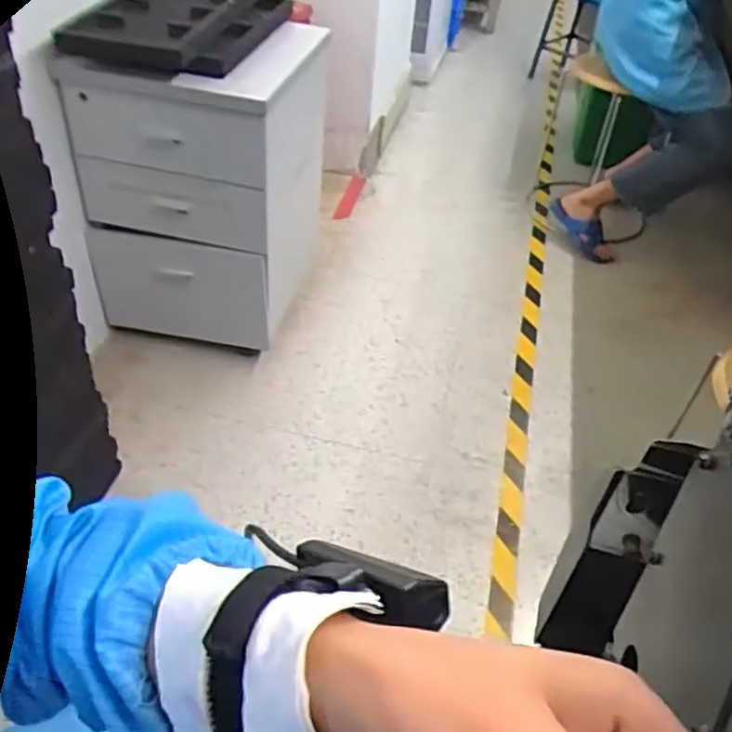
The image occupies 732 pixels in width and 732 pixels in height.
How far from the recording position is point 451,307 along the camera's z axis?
185.3 centimetres

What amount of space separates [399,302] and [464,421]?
1.512 feet

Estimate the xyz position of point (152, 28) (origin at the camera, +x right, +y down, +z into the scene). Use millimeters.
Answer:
(-397, -629, 1293)

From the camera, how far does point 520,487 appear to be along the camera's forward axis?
54.87 inches

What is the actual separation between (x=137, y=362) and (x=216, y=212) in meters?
0.400

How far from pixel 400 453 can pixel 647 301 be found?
88.5cm

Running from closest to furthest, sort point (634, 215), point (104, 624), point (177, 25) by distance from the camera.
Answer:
point (104, 624), point (177, 25), point (634, 215)

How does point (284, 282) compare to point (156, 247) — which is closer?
point (156, 247)

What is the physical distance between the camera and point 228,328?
5.140 feet

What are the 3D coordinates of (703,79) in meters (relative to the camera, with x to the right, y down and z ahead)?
(0.873, -0.741, 1.794)

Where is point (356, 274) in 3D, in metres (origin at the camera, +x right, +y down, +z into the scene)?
(-0.027, -0.256, 1.944)

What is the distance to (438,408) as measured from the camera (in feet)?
5.074

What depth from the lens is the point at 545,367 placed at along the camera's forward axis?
1635mm

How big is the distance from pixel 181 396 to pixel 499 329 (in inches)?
31.83

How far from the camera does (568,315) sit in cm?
185.8

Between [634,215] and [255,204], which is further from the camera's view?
[634,215]

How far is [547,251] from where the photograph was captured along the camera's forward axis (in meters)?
2.146

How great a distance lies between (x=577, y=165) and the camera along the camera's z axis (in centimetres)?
249.8

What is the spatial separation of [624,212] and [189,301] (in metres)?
1.381

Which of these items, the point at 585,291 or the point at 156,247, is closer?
the point at 156,247

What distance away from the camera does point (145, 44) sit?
1289 mm

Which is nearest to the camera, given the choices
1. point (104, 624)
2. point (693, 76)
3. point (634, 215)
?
point (104, 624)

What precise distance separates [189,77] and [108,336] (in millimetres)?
637
